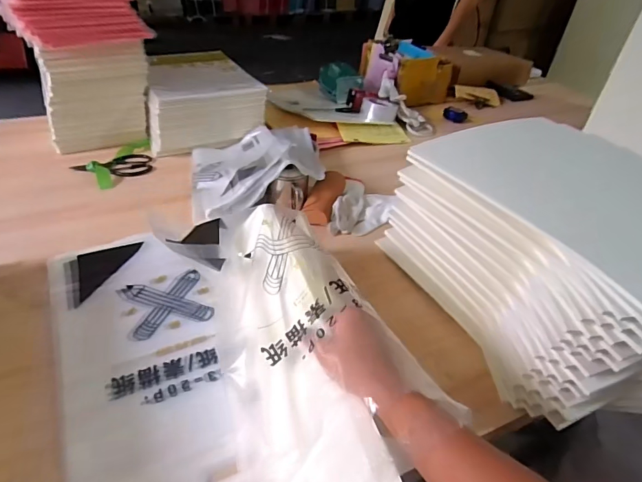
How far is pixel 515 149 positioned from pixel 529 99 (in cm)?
79.7

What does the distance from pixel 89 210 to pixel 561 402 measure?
0.85 metres

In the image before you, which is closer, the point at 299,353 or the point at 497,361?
the point at 299,353

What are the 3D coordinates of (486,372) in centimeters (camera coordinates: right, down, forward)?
(22.8, 18.2, 59.2)

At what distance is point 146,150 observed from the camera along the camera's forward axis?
1013 millimetres

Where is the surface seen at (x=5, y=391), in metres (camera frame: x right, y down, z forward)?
(-0.387, 0.184, 0.500)

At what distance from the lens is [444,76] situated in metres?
1.36

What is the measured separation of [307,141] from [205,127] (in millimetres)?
255

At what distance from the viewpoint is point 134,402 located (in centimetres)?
51.6

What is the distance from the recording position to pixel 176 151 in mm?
1010

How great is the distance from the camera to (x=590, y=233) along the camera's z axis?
0.81 meters

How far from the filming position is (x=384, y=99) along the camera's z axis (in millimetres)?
1246

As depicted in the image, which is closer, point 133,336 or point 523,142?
point 133,336

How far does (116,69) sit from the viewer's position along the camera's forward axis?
3.083 feet

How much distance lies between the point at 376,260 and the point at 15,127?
92.6 cm

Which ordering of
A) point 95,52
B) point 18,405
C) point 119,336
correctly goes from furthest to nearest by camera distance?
point 95,52
point 119,336
point 18,405

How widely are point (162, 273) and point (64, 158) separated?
0.50 metres

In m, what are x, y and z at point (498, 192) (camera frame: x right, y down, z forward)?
(0.389, -0.107, 0.947)

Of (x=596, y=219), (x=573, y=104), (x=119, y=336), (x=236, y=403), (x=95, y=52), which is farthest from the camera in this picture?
(x=573, y=104)

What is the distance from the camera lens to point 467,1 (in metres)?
1.88

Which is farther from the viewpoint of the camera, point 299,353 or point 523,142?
point 523,142

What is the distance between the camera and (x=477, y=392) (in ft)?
1.89

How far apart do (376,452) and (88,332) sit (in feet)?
1.46
